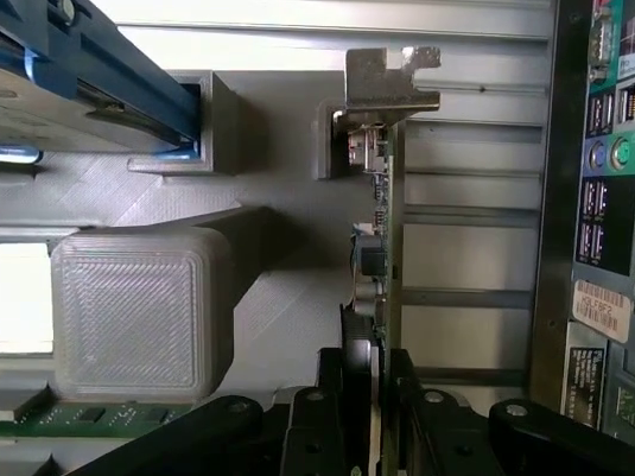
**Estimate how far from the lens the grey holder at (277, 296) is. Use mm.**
Measured from the camera, the grey holder at (277, 296) is 220 millimetres away.

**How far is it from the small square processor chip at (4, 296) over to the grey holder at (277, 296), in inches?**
Taking depth into account, the small square processor chip at (4, 296) and the grey holder at (277, 296) are 4.8 inches apart.

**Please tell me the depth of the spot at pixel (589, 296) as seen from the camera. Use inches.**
Relative to the camera, the spot at pixel (589, 296) sits at a depth of 7.5 inches.

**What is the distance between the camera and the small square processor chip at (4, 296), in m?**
The small square processor chip at (4, 296) sits 0.211 metres from the camera.

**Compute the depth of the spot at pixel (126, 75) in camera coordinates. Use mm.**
The estimated depth of the spot at pixel (126, 75) from the camera is 115 millimetres.

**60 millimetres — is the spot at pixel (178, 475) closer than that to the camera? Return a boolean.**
false

